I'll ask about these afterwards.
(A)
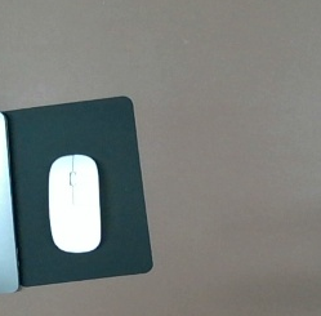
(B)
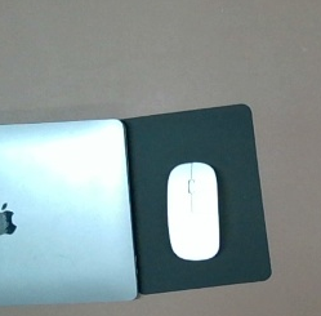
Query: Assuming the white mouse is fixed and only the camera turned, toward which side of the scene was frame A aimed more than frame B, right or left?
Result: Right
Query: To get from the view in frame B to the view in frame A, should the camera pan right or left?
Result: Right
